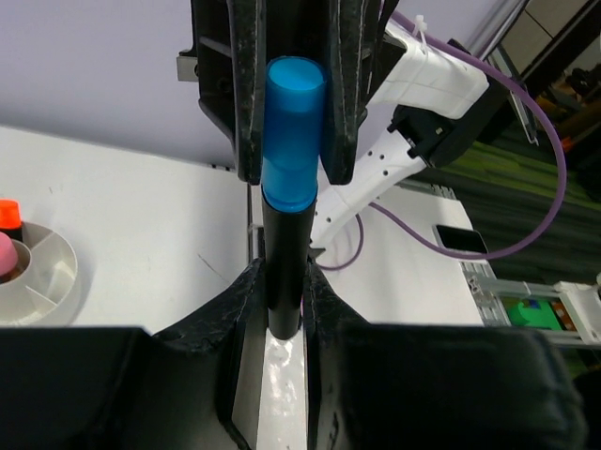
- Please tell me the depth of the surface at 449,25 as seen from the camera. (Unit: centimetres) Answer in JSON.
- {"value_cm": 61.4}
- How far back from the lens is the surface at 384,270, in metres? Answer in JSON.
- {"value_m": 0.778}
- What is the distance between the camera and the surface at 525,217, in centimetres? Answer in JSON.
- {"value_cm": 277.0}
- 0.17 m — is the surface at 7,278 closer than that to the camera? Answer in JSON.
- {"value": false}
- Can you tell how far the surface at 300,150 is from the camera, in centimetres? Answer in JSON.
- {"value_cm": 9.0}
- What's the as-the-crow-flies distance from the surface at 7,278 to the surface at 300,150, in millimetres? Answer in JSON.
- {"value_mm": 452}
